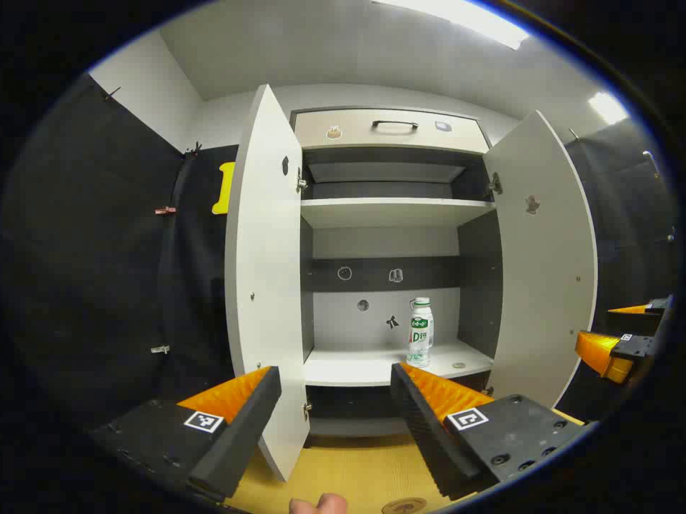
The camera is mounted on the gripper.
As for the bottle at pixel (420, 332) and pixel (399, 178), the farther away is pixel (399, 178).
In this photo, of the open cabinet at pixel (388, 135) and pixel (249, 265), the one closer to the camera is pixel (249, 265).
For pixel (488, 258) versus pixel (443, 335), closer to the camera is pixel (488, 258).
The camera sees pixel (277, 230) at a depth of 34.1 cm.
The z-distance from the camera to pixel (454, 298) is 71.1 cm.
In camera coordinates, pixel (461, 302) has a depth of 68.5 cm.
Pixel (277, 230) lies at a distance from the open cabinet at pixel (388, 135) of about 40.4 cm.
